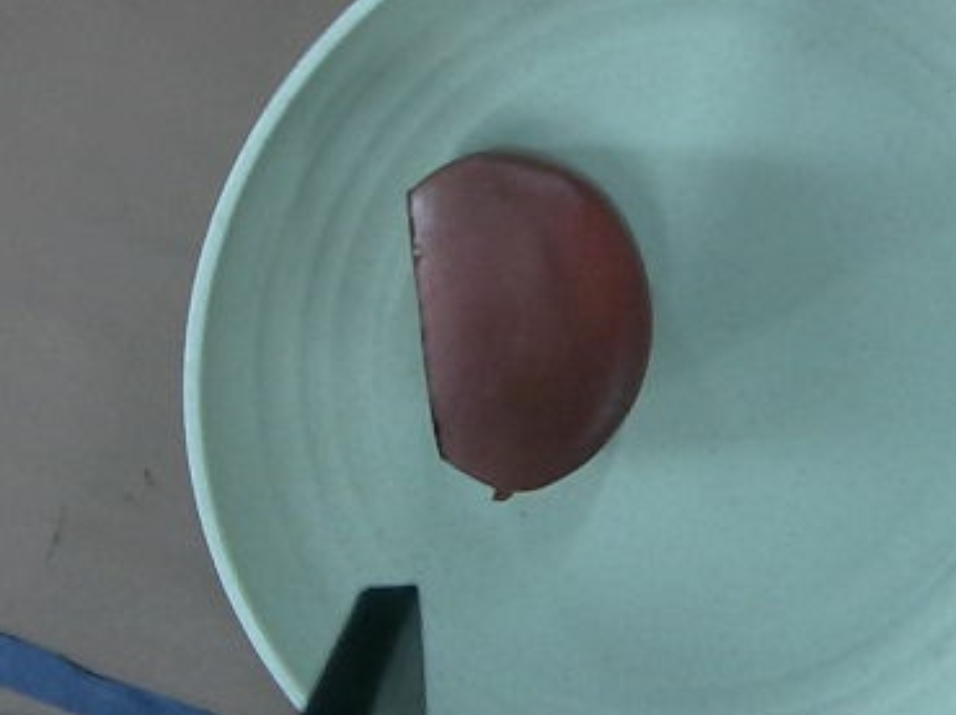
the bun at <538, 321> separation from fingertips (cm) = 8
